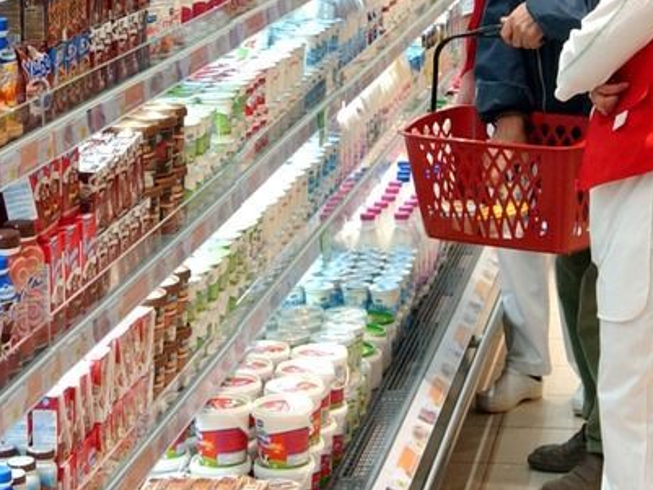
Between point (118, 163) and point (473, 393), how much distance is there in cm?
243

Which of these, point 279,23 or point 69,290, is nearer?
point 69,290

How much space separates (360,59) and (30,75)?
256 centimetres

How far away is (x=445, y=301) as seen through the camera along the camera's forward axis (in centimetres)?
566

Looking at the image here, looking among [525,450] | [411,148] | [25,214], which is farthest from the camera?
[525,450]

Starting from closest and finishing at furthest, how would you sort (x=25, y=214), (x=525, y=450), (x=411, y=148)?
1. (x=25, y=214)
2. (x=411, y=148)
3. (x=525, y=450)

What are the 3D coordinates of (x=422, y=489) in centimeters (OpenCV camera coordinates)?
(22, 56, 440)

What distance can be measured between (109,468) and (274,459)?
0.96 metres

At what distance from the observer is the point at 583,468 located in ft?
16.4

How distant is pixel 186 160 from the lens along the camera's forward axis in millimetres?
3516

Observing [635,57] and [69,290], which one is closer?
[69,290]

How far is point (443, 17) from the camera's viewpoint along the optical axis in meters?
6.99

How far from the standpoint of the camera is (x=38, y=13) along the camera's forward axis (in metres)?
2.82

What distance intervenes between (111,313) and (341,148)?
214 centimetres

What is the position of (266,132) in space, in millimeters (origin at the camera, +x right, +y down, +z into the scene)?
(-132, -246, 4138)

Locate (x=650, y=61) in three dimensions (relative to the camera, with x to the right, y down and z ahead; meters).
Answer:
(0.63, -0.36, 3.66)

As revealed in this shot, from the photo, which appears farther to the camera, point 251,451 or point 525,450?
point 525,450

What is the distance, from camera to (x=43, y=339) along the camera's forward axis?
273 centimetres

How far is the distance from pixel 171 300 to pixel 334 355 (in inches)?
39.1

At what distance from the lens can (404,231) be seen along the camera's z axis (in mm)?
5569

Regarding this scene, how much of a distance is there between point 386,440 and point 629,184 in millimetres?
1033

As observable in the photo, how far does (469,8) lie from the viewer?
20.4 ft

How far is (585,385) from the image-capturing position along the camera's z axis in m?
5.06
